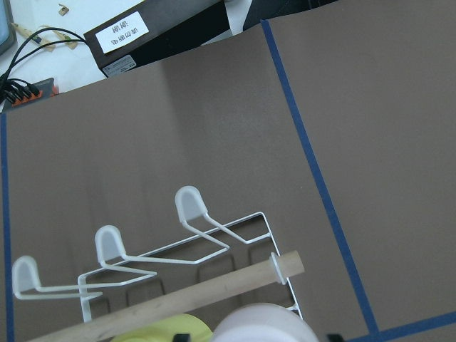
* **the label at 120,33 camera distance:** 53.3 cm
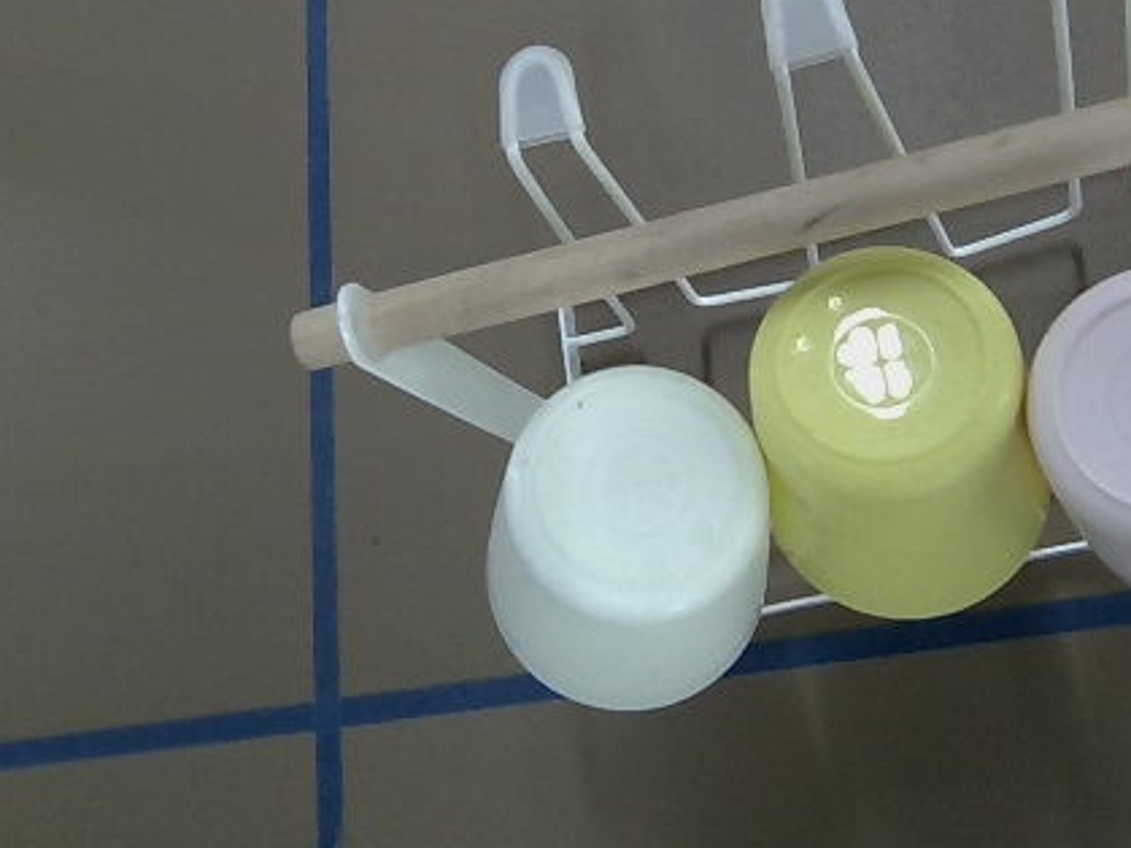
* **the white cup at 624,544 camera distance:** 26.0 cm
